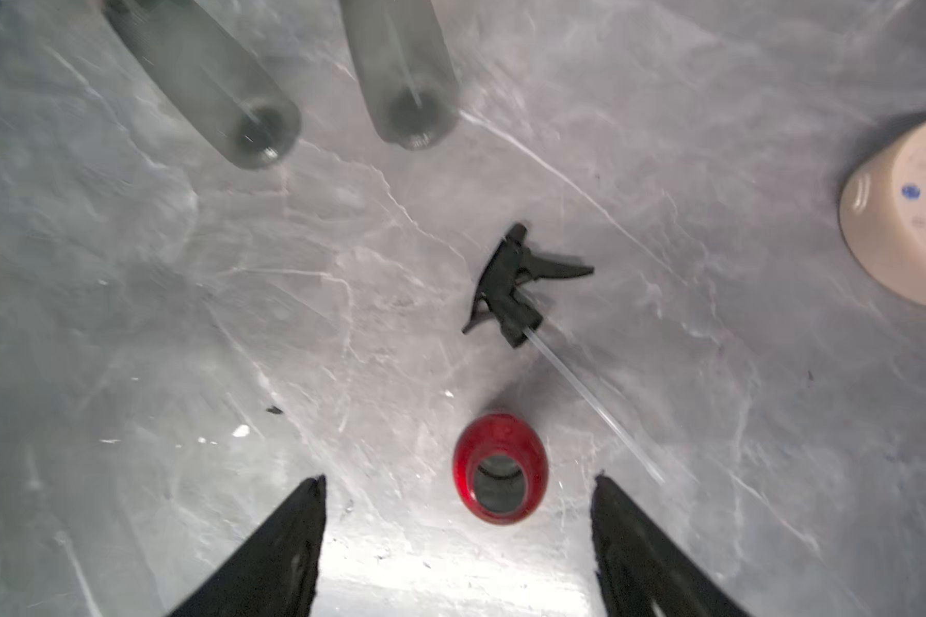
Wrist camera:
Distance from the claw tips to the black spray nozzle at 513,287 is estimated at 19.5 centimetres.
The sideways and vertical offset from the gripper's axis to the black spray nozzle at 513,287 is 5.0 centimetres right and 2.6 centimetres down.
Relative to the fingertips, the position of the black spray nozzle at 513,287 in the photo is higher.
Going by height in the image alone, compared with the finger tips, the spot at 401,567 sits lower.
